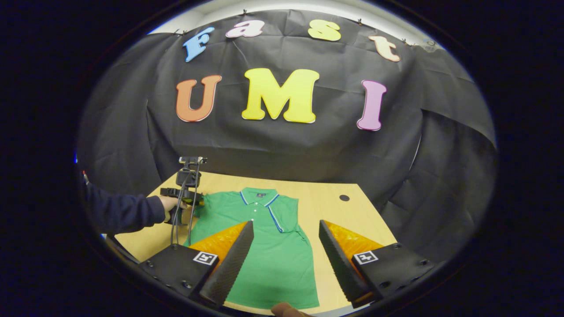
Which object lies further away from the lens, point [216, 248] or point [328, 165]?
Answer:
Point [328, 165]
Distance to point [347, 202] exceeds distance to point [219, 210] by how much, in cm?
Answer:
About 11.5 cm
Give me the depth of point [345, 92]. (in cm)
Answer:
About 54.9 cm
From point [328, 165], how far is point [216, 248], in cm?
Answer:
About 70.0 cm
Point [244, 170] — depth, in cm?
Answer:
About 75.2 cm
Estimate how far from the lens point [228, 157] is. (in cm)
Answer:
About 71.6 cm
